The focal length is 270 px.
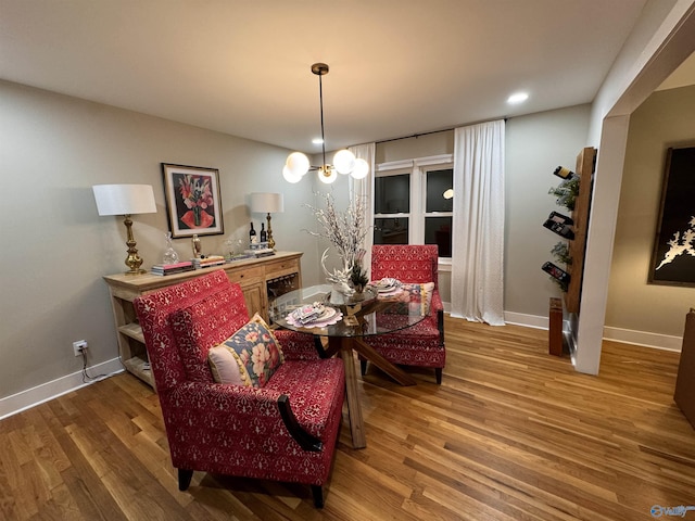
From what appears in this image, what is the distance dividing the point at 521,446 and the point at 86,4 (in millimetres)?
3234

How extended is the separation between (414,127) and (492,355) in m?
2.68

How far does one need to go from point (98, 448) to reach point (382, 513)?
69.5 inches

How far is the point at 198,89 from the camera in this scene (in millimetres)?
2162

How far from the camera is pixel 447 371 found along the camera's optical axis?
241cm

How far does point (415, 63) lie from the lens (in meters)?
1.89

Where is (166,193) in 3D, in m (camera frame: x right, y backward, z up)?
(-1.84, -2.80, 0.68)

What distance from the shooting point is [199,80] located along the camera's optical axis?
2.02 meters

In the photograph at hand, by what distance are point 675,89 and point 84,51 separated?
446cm

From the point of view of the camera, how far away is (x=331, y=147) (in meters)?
4.16

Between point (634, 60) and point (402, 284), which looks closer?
point (634, 60)

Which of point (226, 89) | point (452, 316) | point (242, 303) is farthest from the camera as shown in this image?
point (452, 316)

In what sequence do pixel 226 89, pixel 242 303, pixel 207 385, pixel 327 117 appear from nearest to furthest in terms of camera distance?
pixel 207 385
pixel 242 303
pixel 226 89
pixel 327 117

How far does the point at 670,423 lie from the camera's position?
1748mm

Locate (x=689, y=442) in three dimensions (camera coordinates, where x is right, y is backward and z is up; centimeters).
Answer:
(201, -161, -107)

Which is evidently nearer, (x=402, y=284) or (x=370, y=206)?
(x=402, y=284)

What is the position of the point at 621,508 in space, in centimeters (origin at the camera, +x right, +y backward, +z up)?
(127, -128, -115)

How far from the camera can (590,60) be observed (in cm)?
189

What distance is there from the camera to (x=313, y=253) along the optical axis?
470 cm

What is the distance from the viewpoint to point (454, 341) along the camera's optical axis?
9.75 ft

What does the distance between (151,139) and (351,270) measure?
2390 millimetres

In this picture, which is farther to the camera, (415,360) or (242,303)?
(415,360)

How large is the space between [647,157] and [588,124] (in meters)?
0.59
